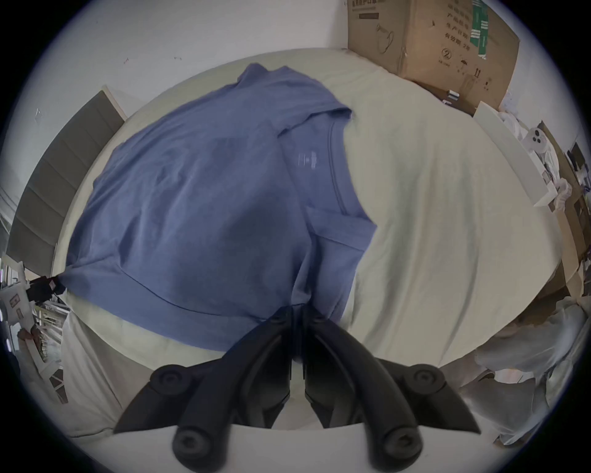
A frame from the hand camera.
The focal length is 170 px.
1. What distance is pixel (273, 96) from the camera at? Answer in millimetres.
Looks like 231 millimetres.
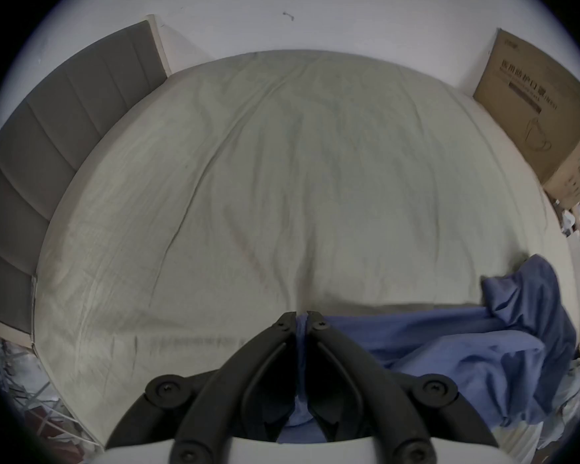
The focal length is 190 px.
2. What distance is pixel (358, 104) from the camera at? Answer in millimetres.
Looks like 260 millimetres.
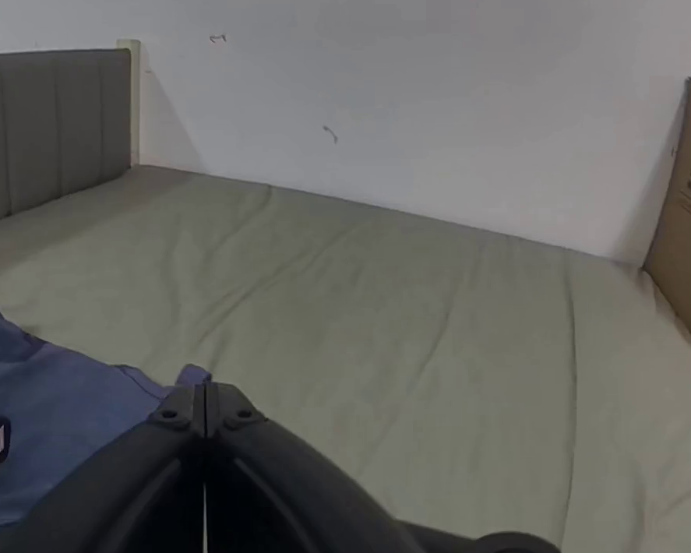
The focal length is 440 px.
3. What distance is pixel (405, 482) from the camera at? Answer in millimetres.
Looks like 416 millimetres.
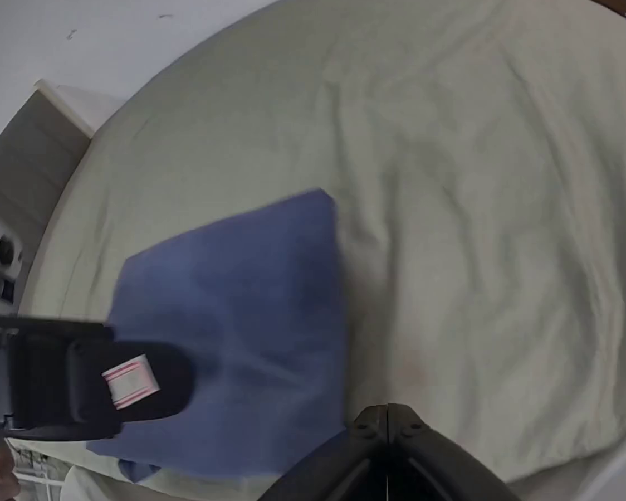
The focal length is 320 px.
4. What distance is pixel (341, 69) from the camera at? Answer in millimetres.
Looks like 361 millimetres.
